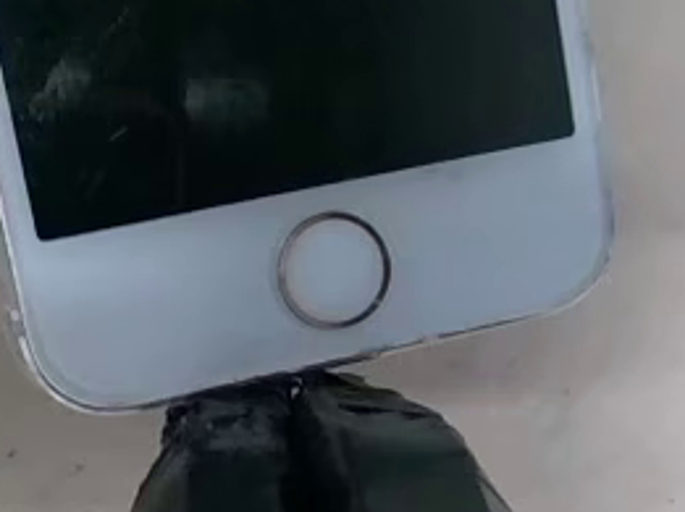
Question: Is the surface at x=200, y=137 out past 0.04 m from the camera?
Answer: yes

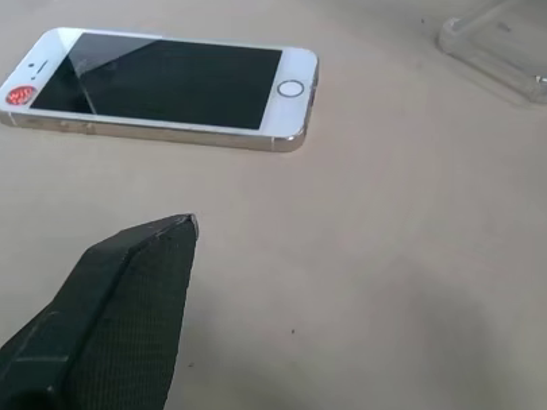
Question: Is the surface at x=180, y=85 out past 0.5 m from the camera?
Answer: no

